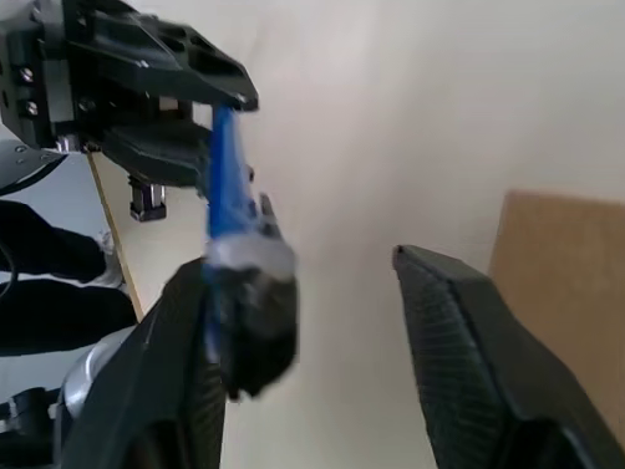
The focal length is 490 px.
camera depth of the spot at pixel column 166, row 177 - 5.6 in
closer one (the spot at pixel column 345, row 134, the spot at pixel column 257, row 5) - the spot at pixel column 345, row 134
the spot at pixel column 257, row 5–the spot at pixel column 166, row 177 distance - 5.8 in
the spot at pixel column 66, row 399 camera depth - 15.5 in
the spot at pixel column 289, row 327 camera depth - 2.9 in
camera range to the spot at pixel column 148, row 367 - 2.4 in
